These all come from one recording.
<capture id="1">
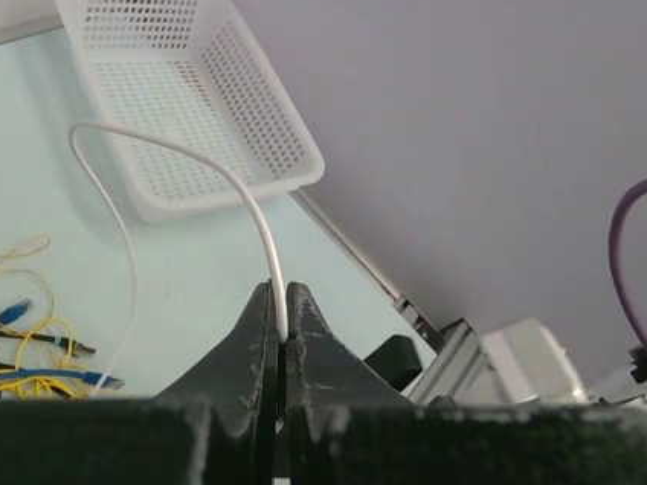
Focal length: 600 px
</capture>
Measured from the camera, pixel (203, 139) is 33.0 inches away.
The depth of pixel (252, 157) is 33.4 inches.
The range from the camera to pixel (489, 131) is 29.1 inches.
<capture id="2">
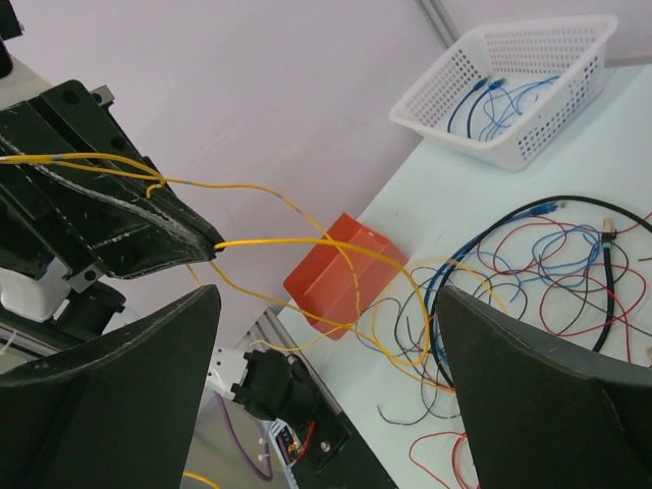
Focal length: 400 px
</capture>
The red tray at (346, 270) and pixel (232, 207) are 10.3 inches apart.
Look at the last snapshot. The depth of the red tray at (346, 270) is 31.0 inches.
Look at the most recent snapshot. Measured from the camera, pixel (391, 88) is 34.3 inches away.
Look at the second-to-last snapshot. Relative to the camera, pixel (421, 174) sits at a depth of 32.5 inches.
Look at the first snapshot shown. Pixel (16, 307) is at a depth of 23.4 inches.
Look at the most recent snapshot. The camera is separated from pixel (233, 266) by 33.1 inches.
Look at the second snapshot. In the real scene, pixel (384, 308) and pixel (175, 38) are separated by 22.8 inches, point to point.
